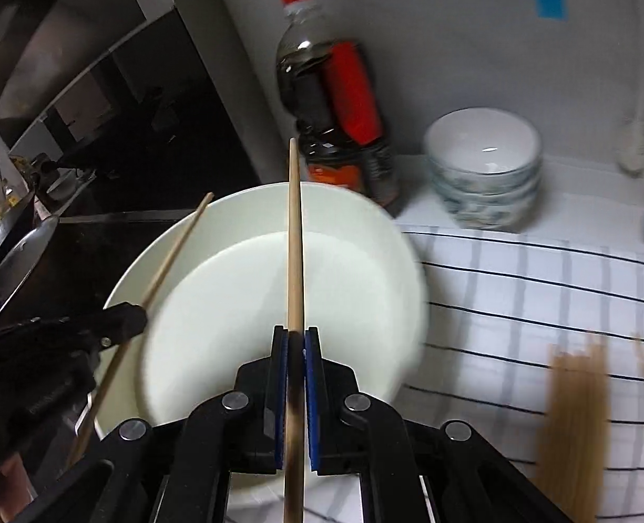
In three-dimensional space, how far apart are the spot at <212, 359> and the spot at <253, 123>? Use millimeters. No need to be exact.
278 mm
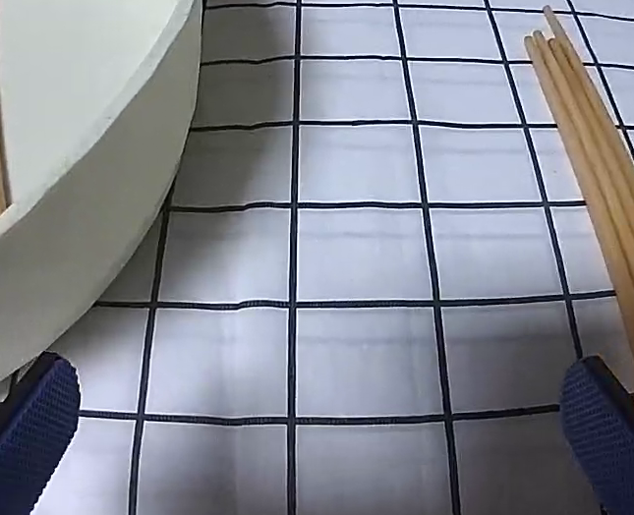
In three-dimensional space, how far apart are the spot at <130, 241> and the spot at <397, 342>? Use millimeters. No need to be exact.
88 mm
